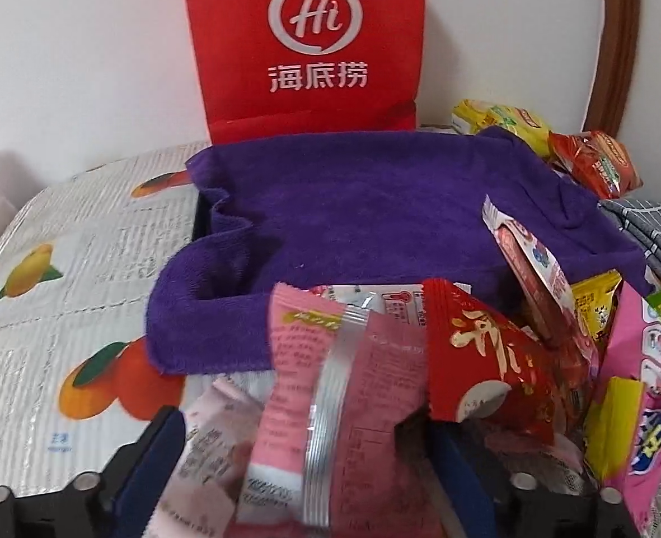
Compute the norm of the vector from the spot at pixel (48, 133) to the spot at pixel (354, 162). In cm, please. No need to be exact. Spell it out.
forty-one centimetres
How far is the spot at pixel (138, 233) from where the picture was taken, in cm? No need to be exact. Spell it out.
twenty-five centimetres
For this image, determine the depth of the spot at pixel (354, 162). In cm, please. No need to be exact. Spell it out.
thirty-one centimetres
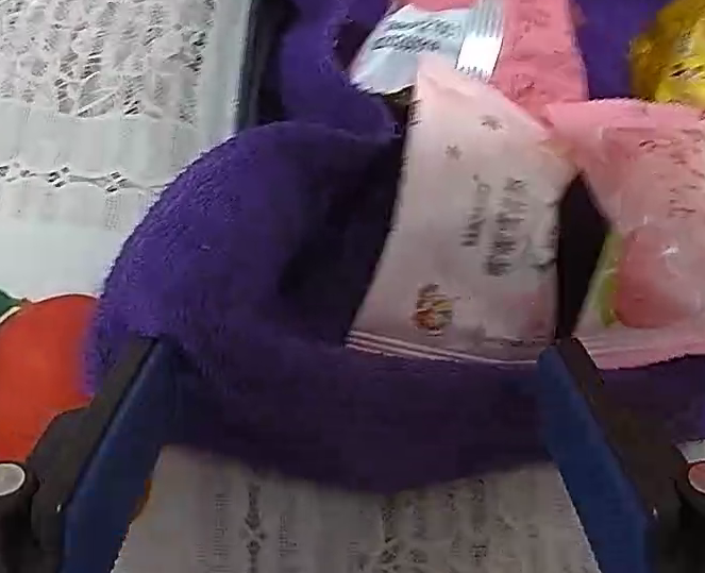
Compute the norm of the vector from the spot at pixel (501, 223) to the spot at pixel (17, 202). In cm, please. No need to be exact. Spell it out.
twelve centimetres
How far is the spot at pixel (468, 468) from where the picture was taken, in cm? No need to be exact. Spell it out.
fifteen centimetres
For this image, determine the depth of the spot at pixel (212, 374). In cm, please. No need to be exact. Spell it out.
twelve centimetres
